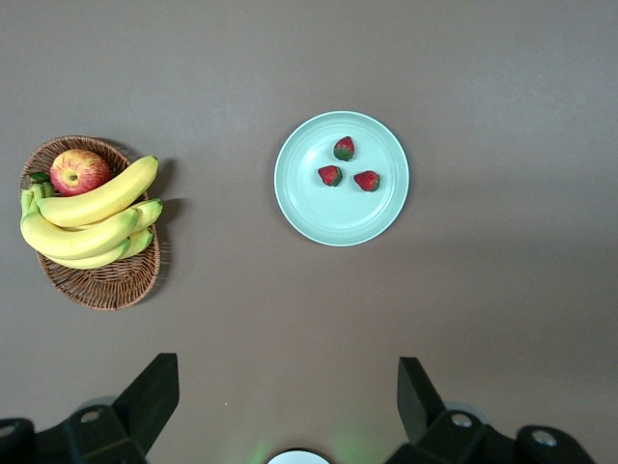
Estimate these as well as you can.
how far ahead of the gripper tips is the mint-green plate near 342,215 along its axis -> Close to 42.6 centimetres.
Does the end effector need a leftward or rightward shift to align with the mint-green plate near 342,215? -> Right.
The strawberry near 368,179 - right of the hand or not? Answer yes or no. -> yes
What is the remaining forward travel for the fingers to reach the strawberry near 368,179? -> 39.2 centimetres along the approach axis.
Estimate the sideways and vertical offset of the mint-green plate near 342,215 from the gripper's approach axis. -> Move 5.7 centimetres right and 5.8 centimetres up.
